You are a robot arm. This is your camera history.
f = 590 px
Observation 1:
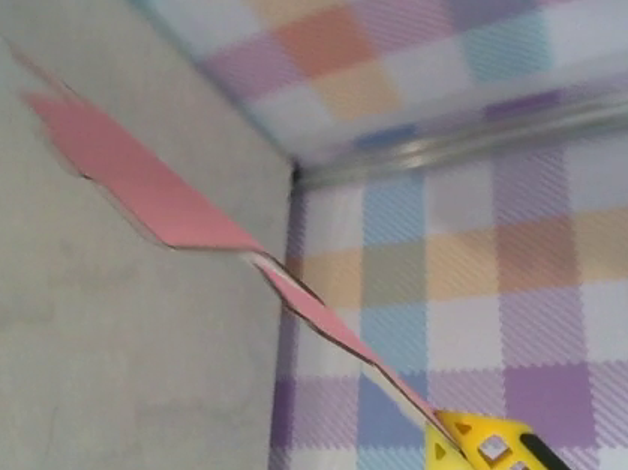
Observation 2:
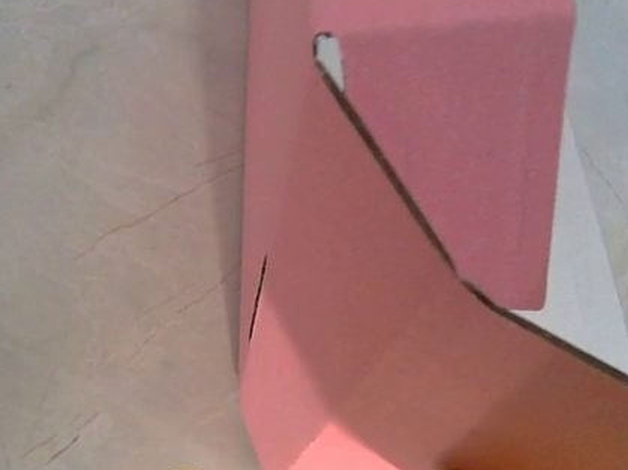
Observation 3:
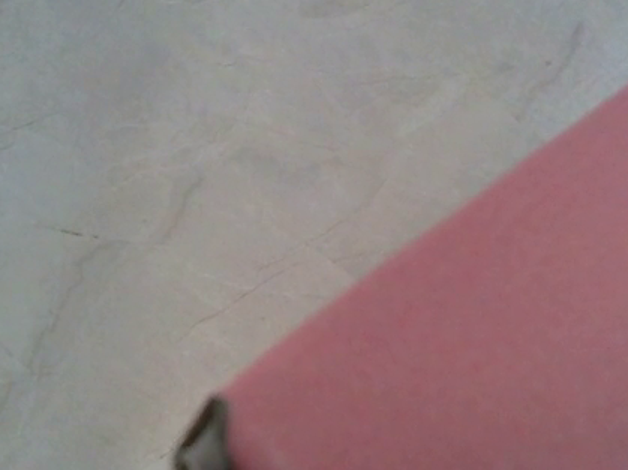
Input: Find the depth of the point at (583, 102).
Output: 39.2 cm
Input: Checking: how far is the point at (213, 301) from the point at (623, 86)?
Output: 31.4 cm
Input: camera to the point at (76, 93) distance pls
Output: 30.2 cm
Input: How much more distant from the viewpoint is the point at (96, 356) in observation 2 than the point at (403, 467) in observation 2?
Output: 6.3 cm
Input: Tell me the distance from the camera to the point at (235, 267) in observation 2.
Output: 19.4 cm
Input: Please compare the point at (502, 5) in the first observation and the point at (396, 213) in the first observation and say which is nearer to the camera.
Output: The point at (502, 5) in the first observation
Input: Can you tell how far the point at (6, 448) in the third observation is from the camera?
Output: 25.4 cm
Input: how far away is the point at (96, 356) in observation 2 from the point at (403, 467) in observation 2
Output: 9.8 cm
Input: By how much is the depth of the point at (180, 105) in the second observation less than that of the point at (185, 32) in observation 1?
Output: 42.6 cm
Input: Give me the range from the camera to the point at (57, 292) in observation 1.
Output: 43.9 cm
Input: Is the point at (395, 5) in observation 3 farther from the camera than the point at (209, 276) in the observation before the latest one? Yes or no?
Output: Yes
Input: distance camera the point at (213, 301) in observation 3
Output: 29.5 cm
